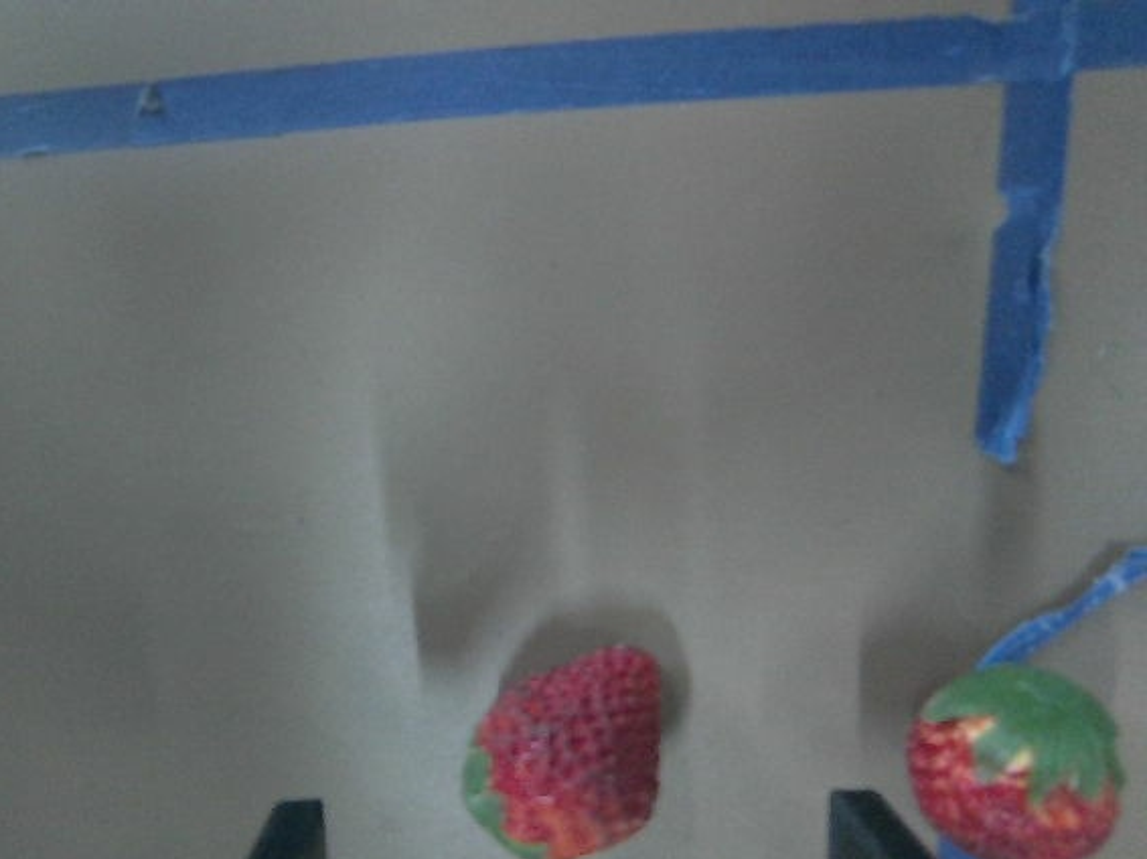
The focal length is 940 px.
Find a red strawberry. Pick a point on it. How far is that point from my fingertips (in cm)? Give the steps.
Where the fingertips would meet: pixel (572, 828), depth: about 16.0 cm
Red strawberry: pixel (564, 758), depth: about 14.7 cm
Forward = object depth - fingertip depth = 14.7 - 16.0 = -1.3 cm
Right of the fingertips: about -0.2 cm
Down from the fingertips: about -1.6 cm
Distance = sqrt(forward^2 + right^2 + down^2) = sqrt((-1.3)^2 + (-0.2)^2 + (-1.6)^2) = 2.1 cm
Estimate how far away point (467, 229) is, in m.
0.153
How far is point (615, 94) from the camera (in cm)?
14.5
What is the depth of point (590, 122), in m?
0.147
